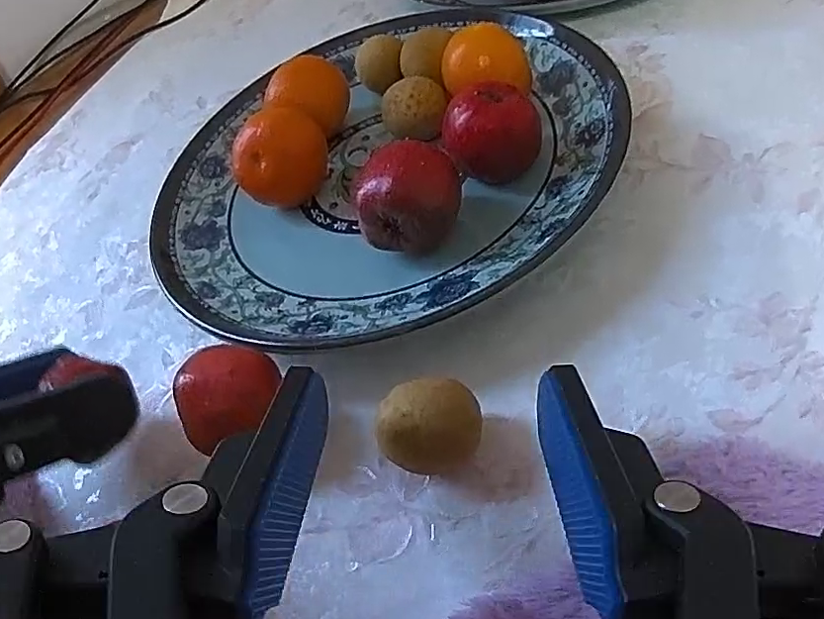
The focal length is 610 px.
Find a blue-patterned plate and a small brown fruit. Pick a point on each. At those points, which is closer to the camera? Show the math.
Blue-patterned plate: at (198, 254), depth ≈ 20.2 cm
Small brown fruit: at (430, 422), depth ≈ 12.7 cm
Compare the depths: 12.7 < 20.2
Answer: small brown fruit
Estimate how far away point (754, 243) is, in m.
0.156
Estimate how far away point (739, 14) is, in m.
0.235
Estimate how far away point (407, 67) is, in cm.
23.2
